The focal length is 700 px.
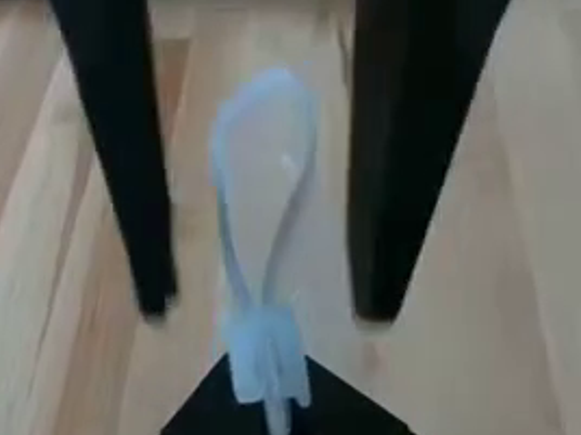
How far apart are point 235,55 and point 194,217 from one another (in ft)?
0.443

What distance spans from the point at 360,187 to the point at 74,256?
0.897 feet

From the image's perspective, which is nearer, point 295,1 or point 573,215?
point 573,215

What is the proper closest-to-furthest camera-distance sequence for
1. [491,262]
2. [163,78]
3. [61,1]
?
[61,1] < [491,262] < [163,78]

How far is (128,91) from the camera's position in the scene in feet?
0.322

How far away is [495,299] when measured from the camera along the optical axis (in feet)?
1.080

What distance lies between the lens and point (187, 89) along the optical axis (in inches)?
17.03

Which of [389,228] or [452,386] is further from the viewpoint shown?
[452,386]

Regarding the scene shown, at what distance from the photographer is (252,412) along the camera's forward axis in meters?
0.079

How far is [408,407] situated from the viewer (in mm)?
296

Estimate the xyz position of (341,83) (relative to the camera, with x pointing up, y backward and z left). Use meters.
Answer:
(0.079, -0.428, -0.028)

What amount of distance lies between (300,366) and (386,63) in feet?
0.148

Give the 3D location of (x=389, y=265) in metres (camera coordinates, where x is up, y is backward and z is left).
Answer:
(-0.007, -0.106, -0.014)

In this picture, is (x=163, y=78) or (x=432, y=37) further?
(x=163, y=78)

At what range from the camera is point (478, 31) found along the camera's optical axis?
0.340 ft

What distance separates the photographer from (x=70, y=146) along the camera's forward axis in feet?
1.333

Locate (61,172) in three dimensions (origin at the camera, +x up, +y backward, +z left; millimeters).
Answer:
(26, -392, 132)

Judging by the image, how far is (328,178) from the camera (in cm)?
38.2

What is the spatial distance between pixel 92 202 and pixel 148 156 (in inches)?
11.41

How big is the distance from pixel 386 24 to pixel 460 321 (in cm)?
23.7

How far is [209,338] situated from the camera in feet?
1.047

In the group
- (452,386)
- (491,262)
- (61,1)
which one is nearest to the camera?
(61,1)
